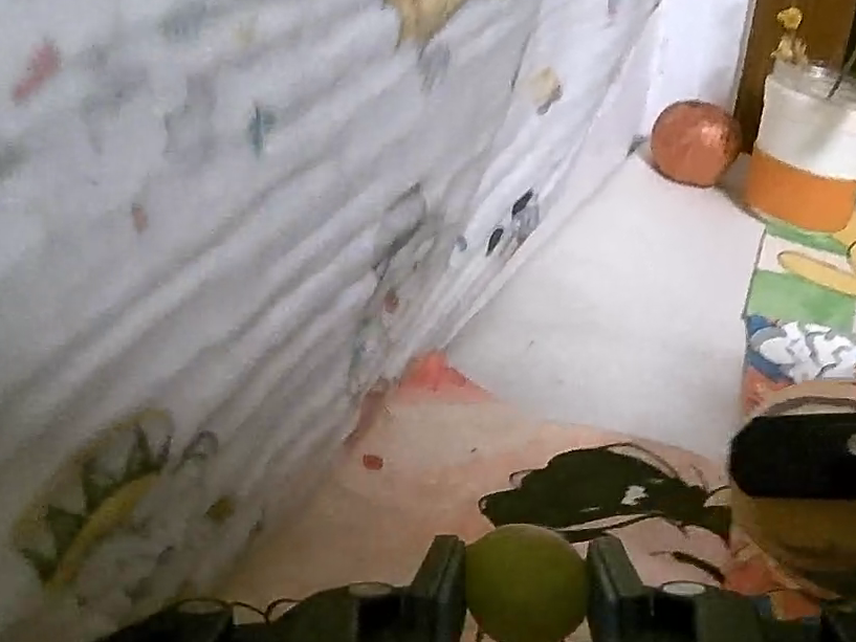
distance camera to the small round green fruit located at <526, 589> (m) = 0.133
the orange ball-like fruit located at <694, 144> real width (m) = 0.062
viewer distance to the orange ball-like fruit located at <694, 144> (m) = 0.511
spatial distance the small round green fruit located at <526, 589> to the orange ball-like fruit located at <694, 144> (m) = 0.440
